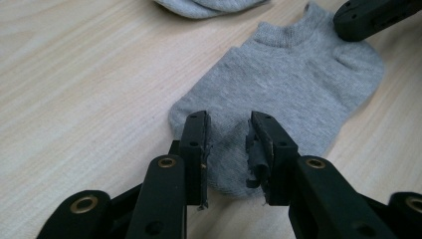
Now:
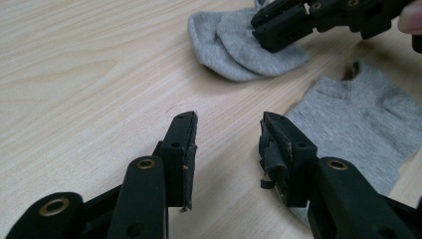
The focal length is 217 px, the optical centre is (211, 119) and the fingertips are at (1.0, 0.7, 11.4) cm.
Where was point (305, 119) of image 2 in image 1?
[232, 72]
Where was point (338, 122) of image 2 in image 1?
[274, 73]
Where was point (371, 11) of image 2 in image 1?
out of view
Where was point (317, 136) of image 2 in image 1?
[248, 90]
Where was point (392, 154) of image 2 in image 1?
[336, 108]
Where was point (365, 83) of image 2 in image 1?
[313, 28]
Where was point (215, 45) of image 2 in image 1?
out of view
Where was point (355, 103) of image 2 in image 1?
[298, 51]
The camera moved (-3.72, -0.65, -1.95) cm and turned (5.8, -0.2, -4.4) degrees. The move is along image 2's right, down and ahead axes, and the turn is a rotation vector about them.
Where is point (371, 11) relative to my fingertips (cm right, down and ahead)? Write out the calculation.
Match in image 1: out of view, so can't triangulate
Estimated depth ≈ 14.8 cm
Right of the camera ≈ 11.1 cm
Down from the camera ≈ -7.5 cm
Offset = (right, down, depth) - fingertips = (11.1, -7.5, 14.8) - (1.0, 0.7, 11.4) = (10.1, -8.2, 3.4) cm
If I closed now, would that point be between the fingertips? no
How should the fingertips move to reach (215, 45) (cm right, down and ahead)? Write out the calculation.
Match in image 1: out of view, so can't triangulate
Estimated depth ≈ 17.3 cm
Right of the camera = (x - centre x) * depth / focal length = (215 - 211) * 17.3 / 217 = 0.3 cm
Down from the camera = (y - centre y) * depth / focal length = (45 - 119) * 17.3 / 217 = -5.9 cm
Offset = (right, down, depth) - fingertips = (0.3, -5.9, 17.3) - (1.0, 0.7, 11.4) = (-0.7, -6.6, 5.9) cm
If I closed now, would that point be between the fingertips? no
